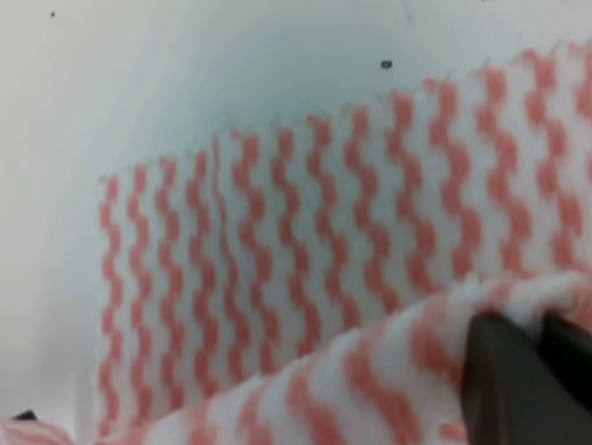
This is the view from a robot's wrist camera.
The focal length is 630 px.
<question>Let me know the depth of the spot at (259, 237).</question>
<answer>0.222m</answer>
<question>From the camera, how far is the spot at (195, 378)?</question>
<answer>0.218m</answer>
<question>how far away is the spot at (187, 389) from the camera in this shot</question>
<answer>0.218m</answer>
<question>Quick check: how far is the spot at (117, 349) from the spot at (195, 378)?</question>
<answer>0.037m</answer>
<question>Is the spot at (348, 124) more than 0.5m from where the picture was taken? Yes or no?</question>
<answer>no</answer>
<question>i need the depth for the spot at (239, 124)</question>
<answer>0.242m</answer>
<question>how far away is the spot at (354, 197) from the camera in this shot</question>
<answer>0.213m</answer>
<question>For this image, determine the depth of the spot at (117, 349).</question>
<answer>0.236m</answer>
